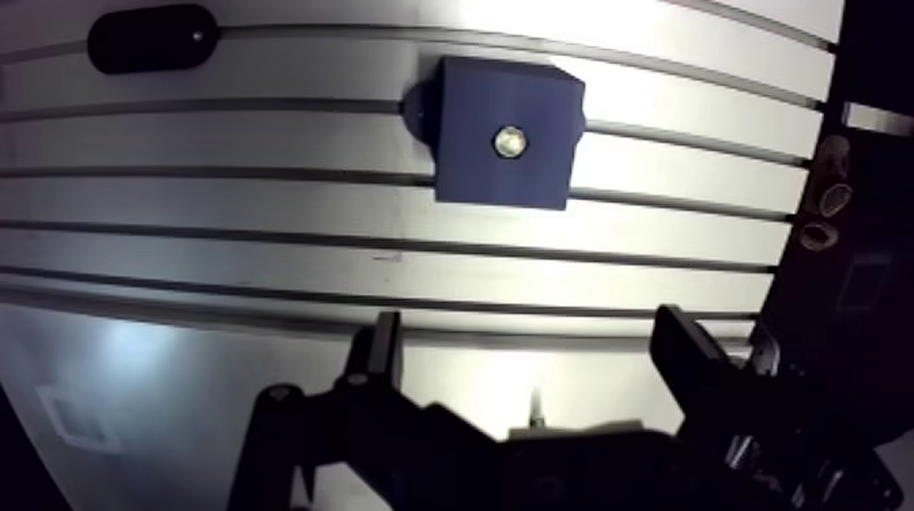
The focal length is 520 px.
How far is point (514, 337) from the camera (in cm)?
41.6
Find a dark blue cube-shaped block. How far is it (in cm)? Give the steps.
Position in the image: (516, 97)
Edge pixels: (439, 128), (578, 138)
Size in pixels = √((578 − 439)² + (138 − 128)²) = 139 px
Real size ≈ 7.5 cm
Depth = focal length × real size ÷ size in pixels = 520 × 7.5 ÷ 139 = 28.1 cm
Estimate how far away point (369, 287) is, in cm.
39.4
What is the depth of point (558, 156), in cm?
27.4
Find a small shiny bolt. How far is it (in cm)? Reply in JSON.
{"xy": [509, 143], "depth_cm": 27.0}
